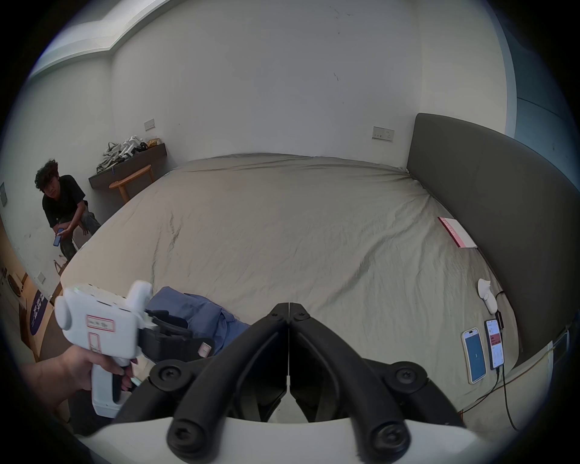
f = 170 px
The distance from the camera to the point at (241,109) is 1.085 m.
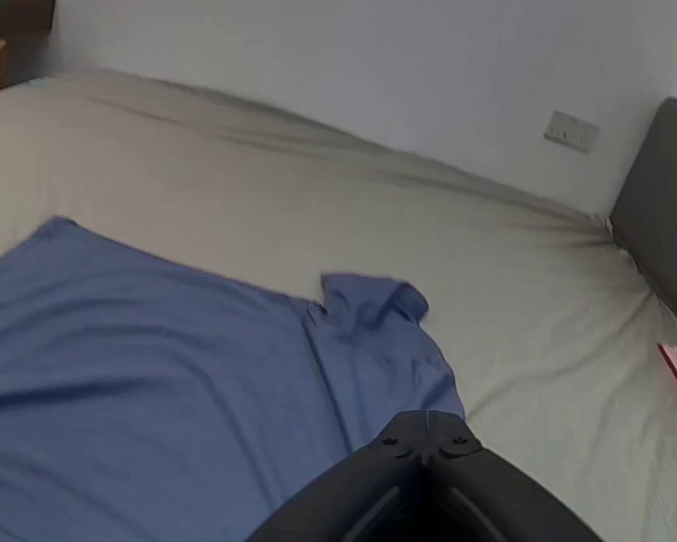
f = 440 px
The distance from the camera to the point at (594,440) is 0.513 m.
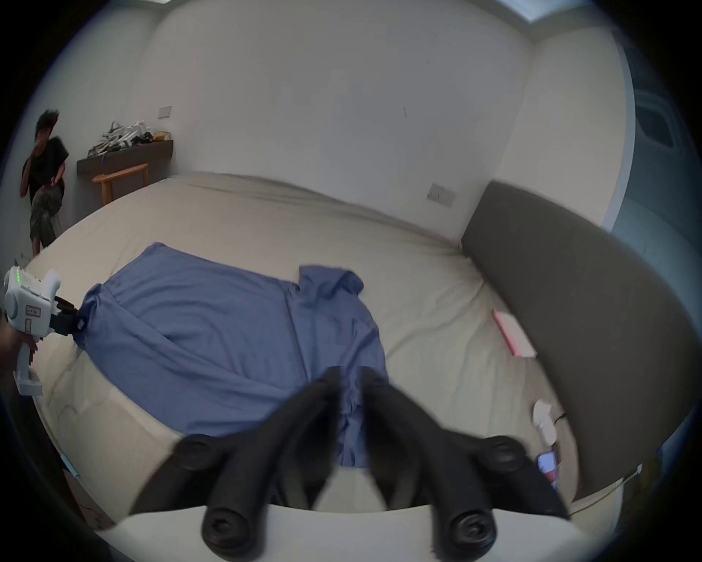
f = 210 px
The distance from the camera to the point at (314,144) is 1.031 m.
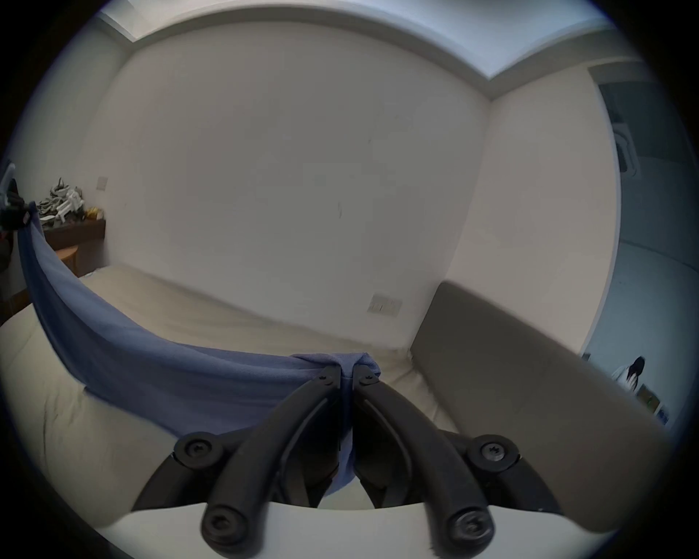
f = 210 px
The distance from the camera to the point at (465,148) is 0.929 m.
